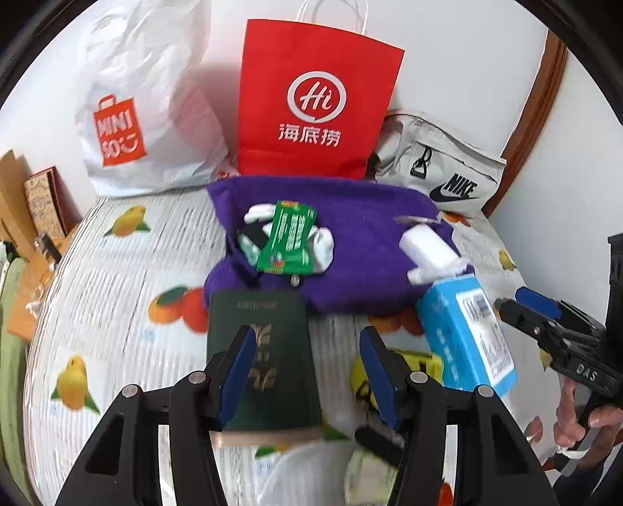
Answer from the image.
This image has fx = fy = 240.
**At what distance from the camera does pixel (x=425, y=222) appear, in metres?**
Approximately 0.324 metres.

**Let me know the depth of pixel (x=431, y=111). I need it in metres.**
Close to 0.401 metres.

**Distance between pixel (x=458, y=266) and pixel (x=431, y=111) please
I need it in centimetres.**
40.6 centimetres or so.

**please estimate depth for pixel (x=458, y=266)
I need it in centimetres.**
Somewhere near 24.4 centimetres.

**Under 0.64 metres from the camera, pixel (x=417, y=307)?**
Yep.

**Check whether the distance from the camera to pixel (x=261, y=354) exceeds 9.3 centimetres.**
Yep.

